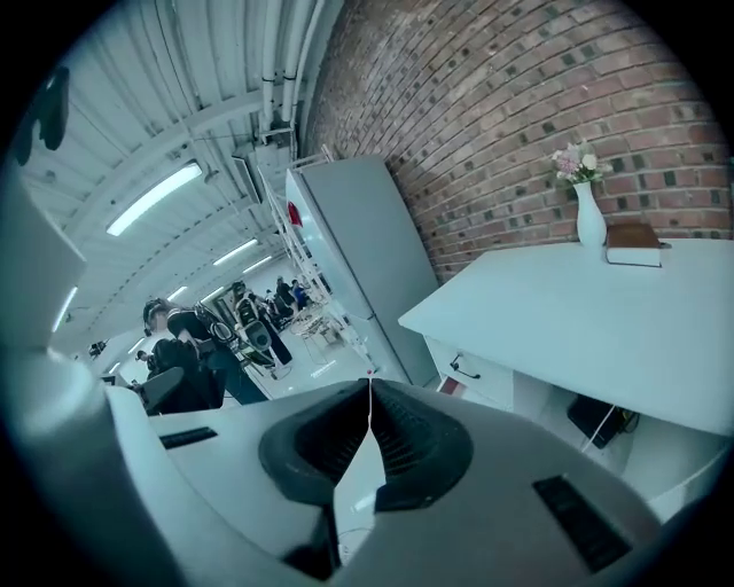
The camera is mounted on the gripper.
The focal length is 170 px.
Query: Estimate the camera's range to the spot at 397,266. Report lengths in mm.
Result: 950mm
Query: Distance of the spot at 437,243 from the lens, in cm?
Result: 101.4cm
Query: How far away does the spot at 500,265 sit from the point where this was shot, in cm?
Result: 57.2cm
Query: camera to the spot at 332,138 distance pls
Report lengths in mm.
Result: 1235mm
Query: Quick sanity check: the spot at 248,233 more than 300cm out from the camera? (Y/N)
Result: Y
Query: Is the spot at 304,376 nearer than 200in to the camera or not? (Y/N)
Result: Y
